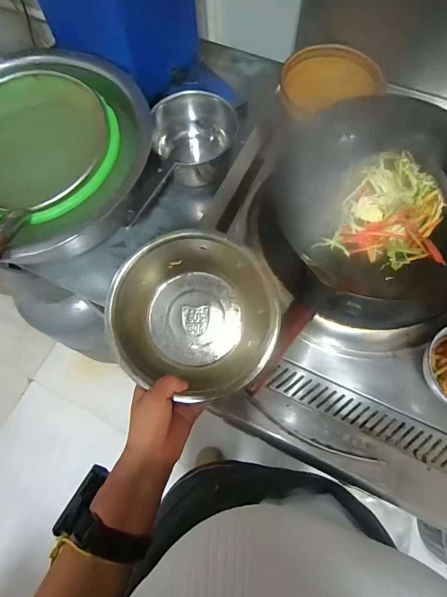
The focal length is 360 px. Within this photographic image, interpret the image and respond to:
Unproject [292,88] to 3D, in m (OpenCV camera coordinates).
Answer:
(0.136, -0.412, 0.707)

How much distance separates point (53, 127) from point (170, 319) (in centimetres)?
49.1

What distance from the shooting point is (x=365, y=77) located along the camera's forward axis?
0.677 metres

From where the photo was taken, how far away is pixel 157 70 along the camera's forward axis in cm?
67.3

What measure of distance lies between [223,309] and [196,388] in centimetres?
12.7

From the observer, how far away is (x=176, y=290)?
1.599ft

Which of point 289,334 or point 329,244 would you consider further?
point 329,244

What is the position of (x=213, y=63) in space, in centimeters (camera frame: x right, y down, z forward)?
(-2.6, -59.5, 91.5)

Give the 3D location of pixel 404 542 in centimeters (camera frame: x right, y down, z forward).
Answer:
(55.4, 74.5, 109.8)

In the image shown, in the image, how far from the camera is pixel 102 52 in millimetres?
607

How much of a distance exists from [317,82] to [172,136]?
0.977 feet

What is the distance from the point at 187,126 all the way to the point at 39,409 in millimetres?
1167

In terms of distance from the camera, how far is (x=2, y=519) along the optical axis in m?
1.247

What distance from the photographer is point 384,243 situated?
629 mm

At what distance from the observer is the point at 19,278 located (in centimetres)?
79.6

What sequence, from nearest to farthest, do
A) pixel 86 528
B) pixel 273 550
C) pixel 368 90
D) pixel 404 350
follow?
pixel 273 550, pixel 86 528, pixel 404 350, pixel 368 90

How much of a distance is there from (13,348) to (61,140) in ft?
4.080

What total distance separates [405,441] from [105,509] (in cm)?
45.0

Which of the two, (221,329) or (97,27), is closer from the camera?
(221,329)

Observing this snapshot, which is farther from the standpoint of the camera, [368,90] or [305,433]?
[368,90]

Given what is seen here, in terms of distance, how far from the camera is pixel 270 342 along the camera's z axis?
412mm

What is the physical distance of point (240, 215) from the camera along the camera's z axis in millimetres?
716

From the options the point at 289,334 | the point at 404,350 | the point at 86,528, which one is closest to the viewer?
the point at 86,528
